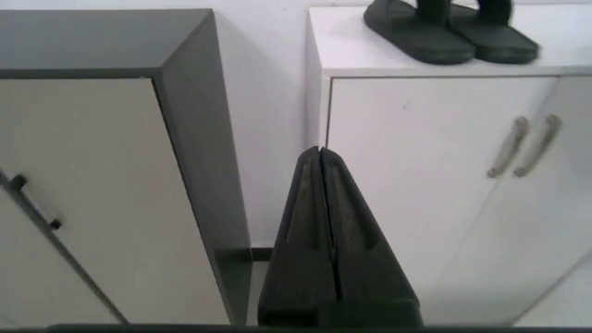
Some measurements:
Question: Depth reading at the spot at pixel (488, 26)?
(A) 13.0 in (B) 22.1 in
Answer: (A)

Question: how far away is the spot at pixel (55, 160) from the camera in this shot
(A) 61.3 in (B) 29.3 in (C) 14.0 in
Answer: (C)

Question: Please report the distance between the lens and the spot at pixel (560, 237).
(A) 18.3 in (B) 10.3 in (C) 5.8 in
Answer: (A)

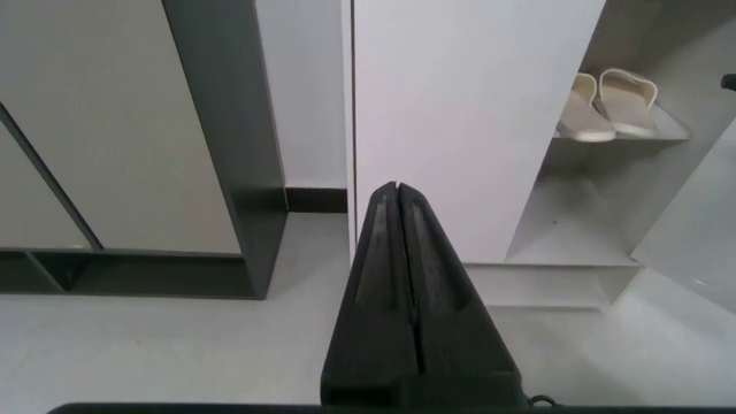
Question: Depth reading at the spot at pixel (421, 83)?
(A) 9.5 in (B) 15.1 in
Answer: (B)

Question: how far away is the spot at pixel (602, 219) from the camera in this shot
(A) 52.9 in (B) 24.6 in (C) 113.8 in
Answer: (B)

Question: Please report the distance between the lens and the spot at pixel (155, 61).
(A) 14.8 in (B) 26.6 in
Answer: (A)

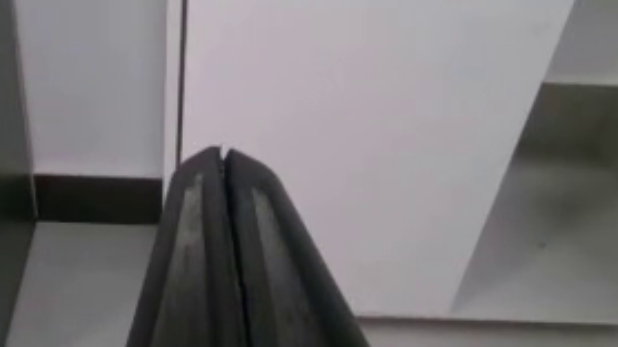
Question: Depth reading at the spot at pixel (516, 61)?
(A) 18.8 in (B) 9.1 in (C) 2.1 in (D) 4.4 in
Answer: (A)

Question: how far away is the spot at pixel (141, 34) from the camera in this shot
(A) 27.4 in (B) 15.4 in
Answer: (A)

Question: Please report the distance between the lens and the spot at pixel (474, 270).
(A) 26.0 in (B) 5.9 in (C) 9.6 in (D) 15.8 in
Answer: (A)

